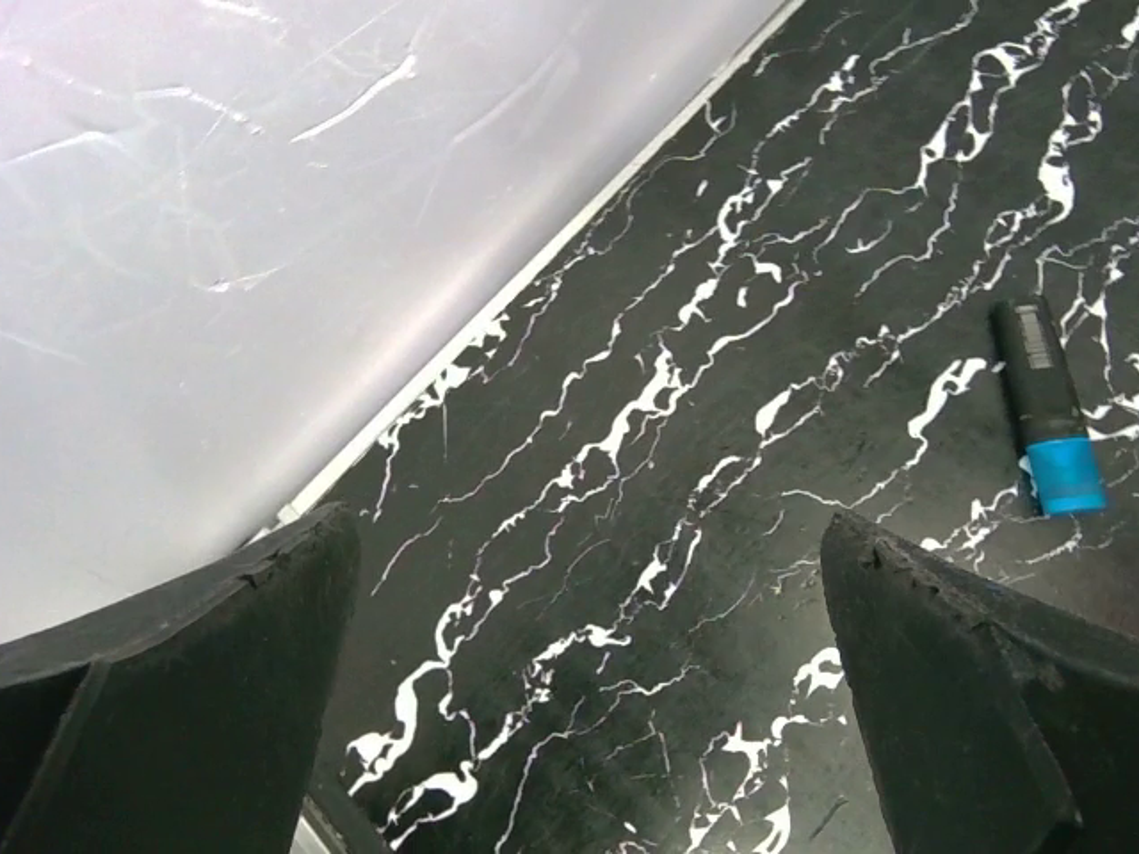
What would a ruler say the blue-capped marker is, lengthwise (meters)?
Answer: 0.10 m
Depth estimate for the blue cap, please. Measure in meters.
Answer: 0.34 m
